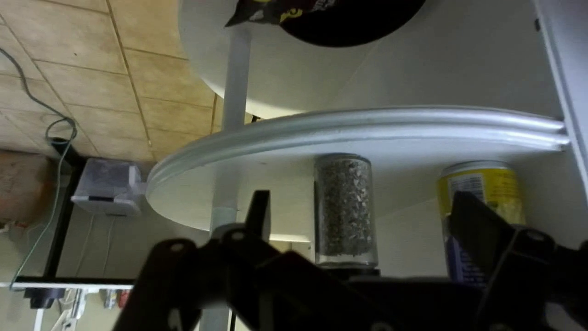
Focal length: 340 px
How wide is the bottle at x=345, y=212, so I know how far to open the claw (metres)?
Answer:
0.041 metres
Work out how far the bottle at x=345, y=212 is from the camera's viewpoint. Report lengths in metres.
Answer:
0.228 metres
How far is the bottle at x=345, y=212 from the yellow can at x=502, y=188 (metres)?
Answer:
0.117 metres
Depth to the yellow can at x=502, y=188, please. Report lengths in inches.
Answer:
9.5 inches
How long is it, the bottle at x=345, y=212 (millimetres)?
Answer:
81 millimetres
